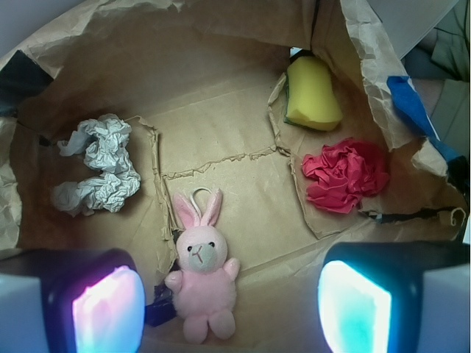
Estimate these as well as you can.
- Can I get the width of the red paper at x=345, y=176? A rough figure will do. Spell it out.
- Five centimetres
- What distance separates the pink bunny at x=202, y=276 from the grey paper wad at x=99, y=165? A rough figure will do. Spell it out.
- Ten centimetres
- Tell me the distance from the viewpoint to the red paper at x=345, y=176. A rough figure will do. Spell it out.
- Seventeen centimetres
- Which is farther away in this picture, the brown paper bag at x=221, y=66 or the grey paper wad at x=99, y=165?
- The brown paper bag
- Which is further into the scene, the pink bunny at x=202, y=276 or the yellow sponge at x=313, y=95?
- The yellow sponge
